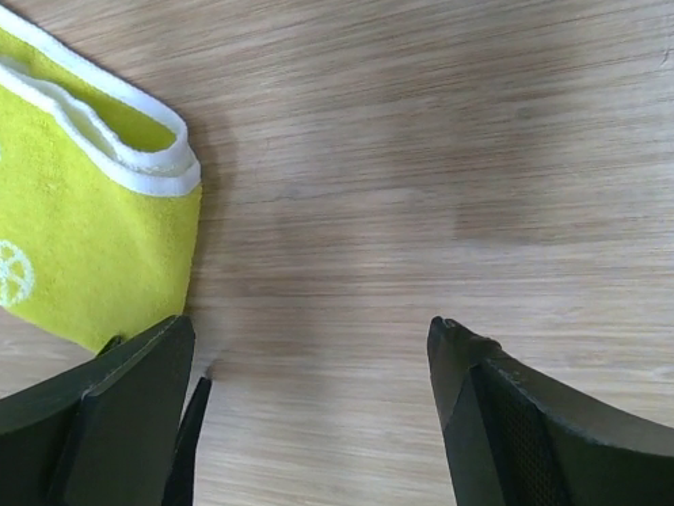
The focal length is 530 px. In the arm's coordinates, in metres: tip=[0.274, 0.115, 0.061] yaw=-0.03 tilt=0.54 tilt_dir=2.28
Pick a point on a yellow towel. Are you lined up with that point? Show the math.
Yellow towel: at (40, 181)
Spot straight below the gripper: (362, 253)
Offset right in the image ≈ -0.129 m
Offset up in the image ≈ 0.016 m
Image right, in the arm's axes = (cos(yaw), sin(yaw)) = (cos(-0.03), sin(-0.03)) = (1.000, -0.030)
Image up, in the arm's axes = (-sin(yaw), cos(yaw)) = (0.030, 1.000)
Move = offset right × image right + offset up × image up = -0.129 × (1.000, -0.030) + 0.016 × (0.030, 1.000) = (-0.129, 0.020) m
New position = tip + move = (0.274, 0.115) + (-0.129, 0.020) = (0.145, 0.135) m
Length of the move = √((-0.129)² + 0.020²) = 0.131 m
Lined up (within 0.02 m)? 0.131 ≥ 0.02, so no
